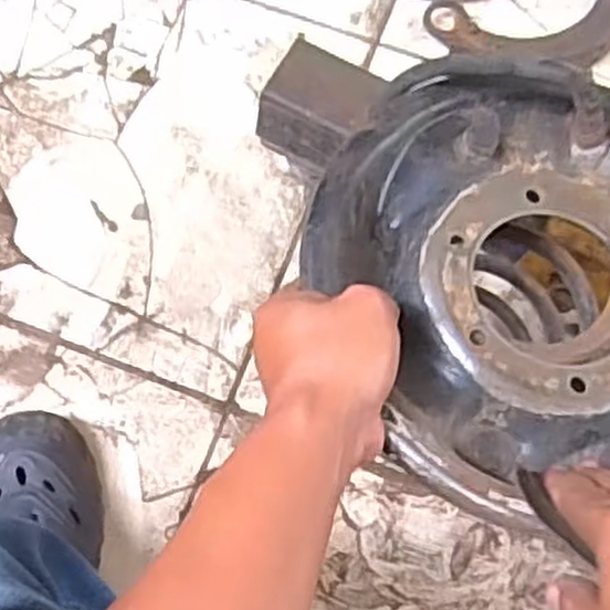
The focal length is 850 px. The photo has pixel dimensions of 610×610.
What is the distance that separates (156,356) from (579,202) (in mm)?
392

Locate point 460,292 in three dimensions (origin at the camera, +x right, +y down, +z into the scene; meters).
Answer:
(0.081, -0.005, 0.472)

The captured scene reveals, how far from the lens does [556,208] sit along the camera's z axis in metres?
0.508

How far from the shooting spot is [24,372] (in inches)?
29.03

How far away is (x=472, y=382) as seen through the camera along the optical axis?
45.5 centimetres

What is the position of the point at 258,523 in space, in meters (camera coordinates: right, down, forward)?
(-0.019, 0.084, 0.320)

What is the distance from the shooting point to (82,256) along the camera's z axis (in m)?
0.777

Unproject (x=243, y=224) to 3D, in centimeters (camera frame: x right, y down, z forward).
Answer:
(-6.1, -7.3, 80.5)

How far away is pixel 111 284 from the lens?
0.772 m

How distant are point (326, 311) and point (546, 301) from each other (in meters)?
0.275

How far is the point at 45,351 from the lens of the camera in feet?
2.448

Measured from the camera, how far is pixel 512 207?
503mm

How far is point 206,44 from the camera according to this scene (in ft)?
2.852

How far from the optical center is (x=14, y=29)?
33.47 inches
